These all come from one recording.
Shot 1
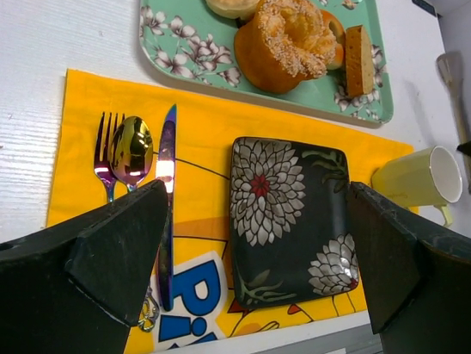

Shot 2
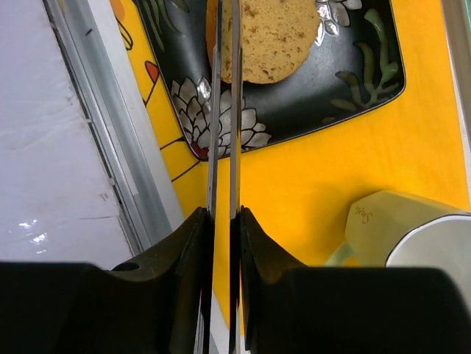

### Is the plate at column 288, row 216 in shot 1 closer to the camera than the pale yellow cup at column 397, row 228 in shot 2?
No.

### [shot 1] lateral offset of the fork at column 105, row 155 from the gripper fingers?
15.4 centimeters to the left.

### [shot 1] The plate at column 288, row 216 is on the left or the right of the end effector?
Right.

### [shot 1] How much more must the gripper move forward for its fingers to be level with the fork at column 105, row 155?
12.0 centimeters.

